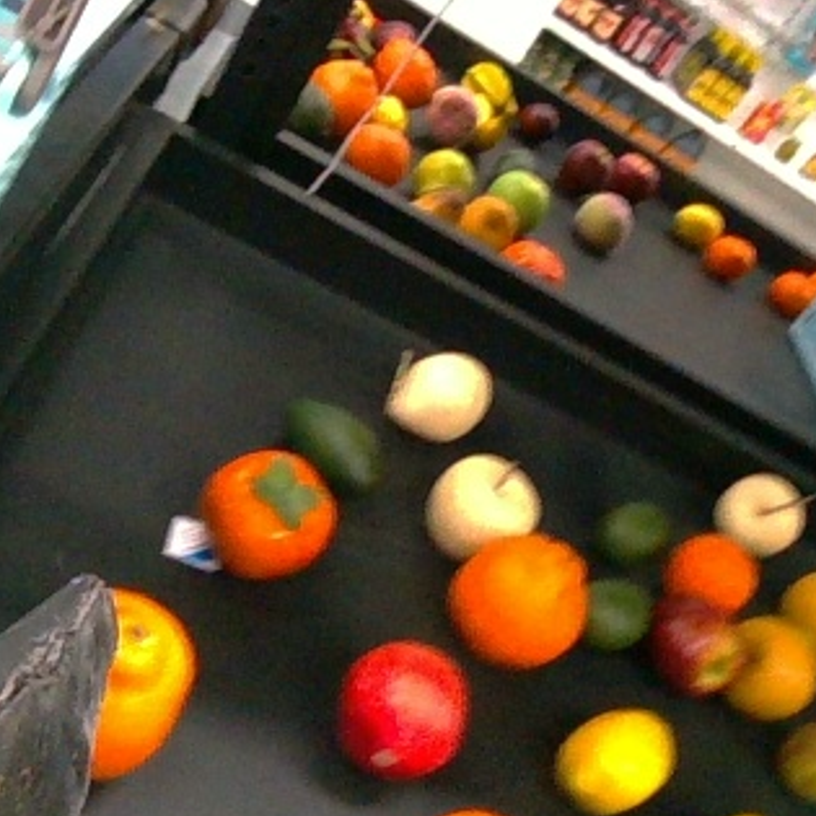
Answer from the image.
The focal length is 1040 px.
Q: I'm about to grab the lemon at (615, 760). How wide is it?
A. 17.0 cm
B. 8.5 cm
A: B.
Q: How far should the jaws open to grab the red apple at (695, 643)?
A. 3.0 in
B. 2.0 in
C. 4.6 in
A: A.
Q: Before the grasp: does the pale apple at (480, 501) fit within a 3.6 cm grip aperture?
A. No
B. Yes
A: A.
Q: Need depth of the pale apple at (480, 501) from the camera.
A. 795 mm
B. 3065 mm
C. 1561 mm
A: A.
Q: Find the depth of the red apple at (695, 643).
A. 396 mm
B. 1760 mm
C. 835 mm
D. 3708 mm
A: C.
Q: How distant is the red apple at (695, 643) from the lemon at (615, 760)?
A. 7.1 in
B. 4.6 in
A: A.
